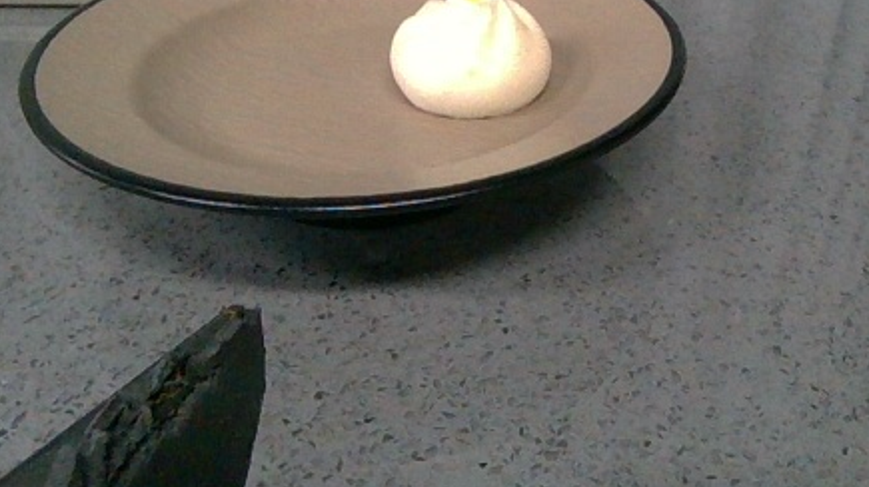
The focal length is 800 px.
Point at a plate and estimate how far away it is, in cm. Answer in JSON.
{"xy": [226, 82], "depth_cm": 29.9}
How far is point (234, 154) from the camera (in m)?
0.259
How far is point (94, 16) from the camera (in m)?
0.290
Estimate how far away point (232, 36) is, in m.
0.320
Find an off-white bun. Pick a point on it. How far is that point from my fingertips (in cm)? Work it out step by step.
Where the fingertips would meet: at (566, 332), depth ~ 10.0 cm
Off-white bun: at (470, 54), depth ~ 26.8 cm
Forward = object depth - fingertip depth = 26.8 - 10.0 = 16.8 cm
Right of the fingertips ~ -1.9 cm
Down from the fingertips ~ -5.6 cm
Total distance = sqrt(forward**2 + right**2 + down**2) = sqrt(16.8**2 + (-1.9)**2 + (-5.6)**2) = 17.8 cm
